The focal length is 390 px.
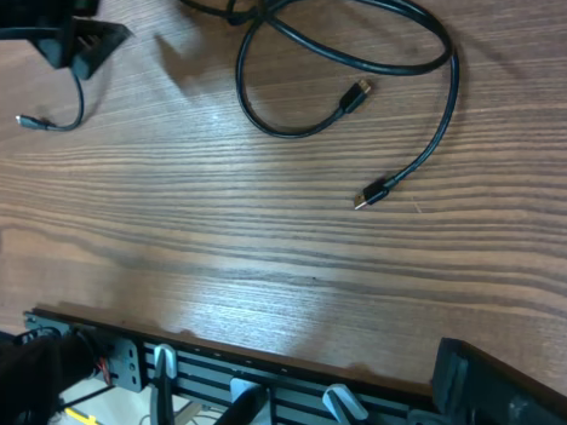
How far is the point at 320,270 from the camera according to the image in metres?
0.360

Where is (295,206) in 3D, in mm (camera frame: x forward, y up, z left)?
(360, 5, -9)

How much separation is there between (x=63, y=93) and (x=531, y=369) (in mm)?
554

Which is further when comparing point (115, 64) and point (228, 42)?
point (115, 64)

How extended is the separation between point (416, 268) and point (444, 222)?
0.142ft

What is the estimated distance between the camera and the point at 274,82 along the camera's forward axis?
350 millimetres

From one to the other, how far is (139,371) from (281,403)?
0.179 metres

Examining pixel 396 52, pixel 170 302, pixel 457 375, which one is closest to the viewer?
pixel 457 375

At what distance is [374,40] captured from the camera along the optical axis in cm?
31.0

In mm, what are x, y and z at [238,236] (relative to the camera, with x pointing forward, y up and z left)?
(393, -24, 46)

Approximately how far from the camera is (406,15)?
295mm

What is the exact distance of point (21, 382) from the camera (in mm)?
74

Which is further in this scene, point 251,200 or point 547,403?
point 251,200

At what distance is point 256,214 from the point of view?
1.245ft

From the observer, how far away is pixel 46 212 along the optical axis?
521mm

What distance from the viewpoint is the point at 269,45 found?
346 millimetres

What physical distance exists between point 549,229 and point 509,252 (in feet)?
0.095

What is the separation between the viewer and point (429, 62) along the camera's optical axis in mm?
296

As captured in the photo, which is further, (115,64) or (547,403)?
(115,64)

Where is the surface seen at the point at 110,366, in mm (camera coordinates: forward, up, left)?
(468, -191, 214)

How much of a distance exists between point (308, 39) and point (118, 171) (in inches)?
10.67

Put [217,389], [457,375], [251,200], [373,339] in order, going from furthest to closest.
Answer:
1. [217,389]
2. [251,200]
3. [373,339]
4. [457,375]

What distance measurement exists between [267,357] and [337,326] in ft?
0.291
